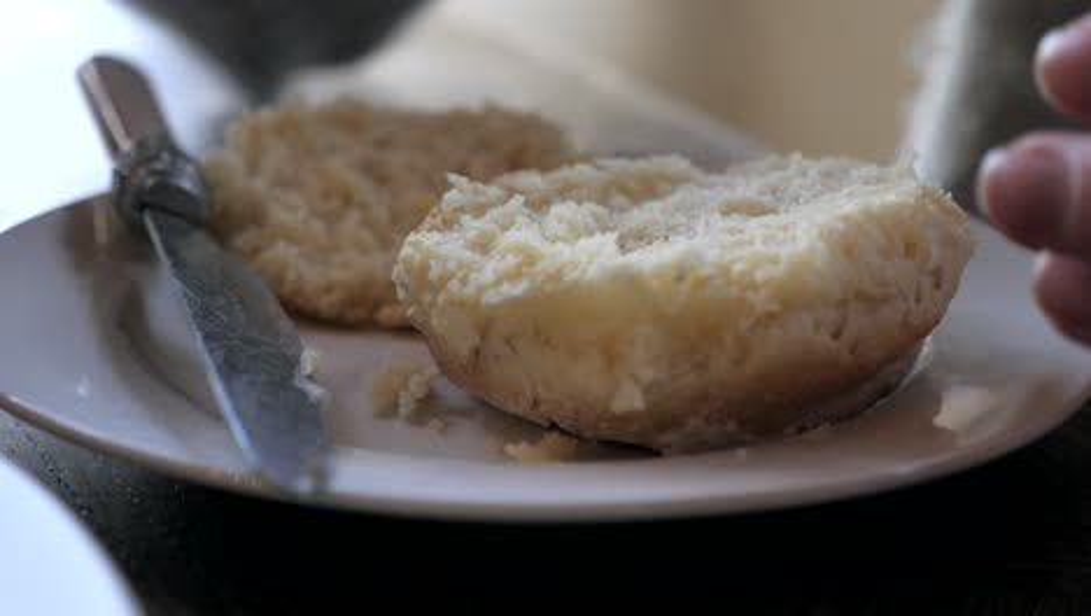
(1) Which is nearer in depth, the split scone seen at (684, 292) or the knife seen at (210, 285)?
Solution: The split scone.
(2) How far does the camera sit from the scone crumb seen at (544, 449)? Answer in inches. Spell it out.
Solution: Twelve inches.
(3) distance from camera to the knife handle seen at (141, 145)? Answer in inches. Spell it out.
Solution: Fifteen inches.
(4) how long is the thing, the split scone seen at (684, 292)
Answer in inches. Spell it out.
Solution: Three inches.
(5) Estimate the distance that separates the knife handle seen at (141, 145) and the scone crumb seen at (544, 449). Answer in inches. Spell it out.
Solution: Five inches.
